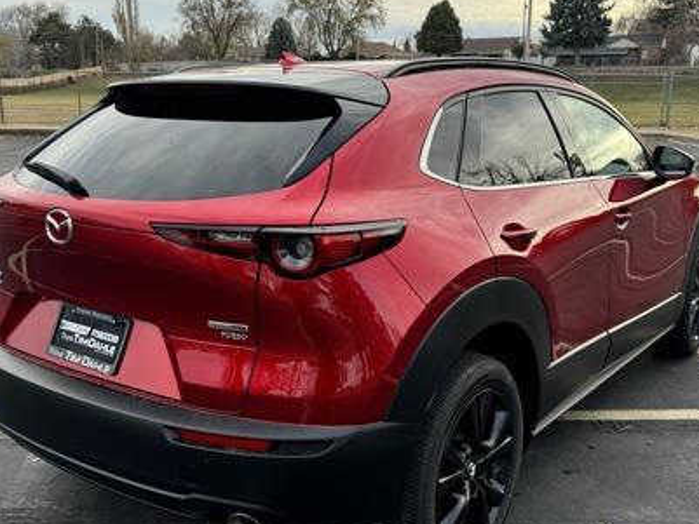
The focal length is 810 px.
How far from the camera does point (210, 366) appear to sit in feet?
7.36

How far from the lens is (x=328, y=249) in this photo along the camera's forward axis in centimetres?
215

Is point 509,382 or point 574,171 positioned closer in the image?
point 509,382

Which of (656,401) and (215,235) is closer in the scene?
(215,235)

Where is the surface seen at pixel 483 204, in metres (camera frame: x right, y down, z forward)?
(0.44, -0.19, 2.70)

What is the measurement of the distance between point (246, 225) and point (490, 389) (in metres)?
1.06

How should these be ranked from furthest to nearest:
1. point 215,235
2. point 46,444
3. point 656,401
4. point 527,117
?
1. point 656,401
2. point 527,117
3. point 46,444
4. point 215,235

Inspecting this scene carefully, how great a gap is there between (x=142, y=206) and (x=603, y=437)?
8.35ft

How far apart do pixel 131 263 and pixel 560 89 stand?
2.17m

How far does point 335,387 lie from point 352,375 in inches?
2.3

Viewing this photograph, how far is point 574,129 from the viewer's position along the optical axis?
3.57 meters

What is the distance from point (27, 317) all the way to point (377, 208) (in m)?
1.27

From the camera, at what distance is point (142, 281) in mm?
2298

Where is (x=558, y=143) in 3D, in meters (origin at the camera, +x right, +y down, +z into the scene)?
(0.87, -0.49, 3.39)

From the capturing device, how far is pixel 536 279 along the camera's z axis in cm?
287

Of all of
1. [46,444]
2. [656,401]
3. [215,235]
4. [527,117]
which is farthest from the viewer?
[656,401]

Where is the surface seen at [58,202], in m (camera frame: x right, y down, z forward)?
(-0.89, -0.18, 2.50)

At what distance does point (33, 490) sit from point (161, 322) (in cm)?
145

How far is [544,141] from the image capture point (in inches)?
130

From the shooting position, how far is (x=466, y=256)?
2.49 m

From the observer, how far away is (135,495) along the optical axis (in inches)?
94.3

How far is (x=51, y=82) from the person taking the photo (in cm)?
5705

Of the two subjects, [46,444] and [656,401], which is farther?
[656,401]
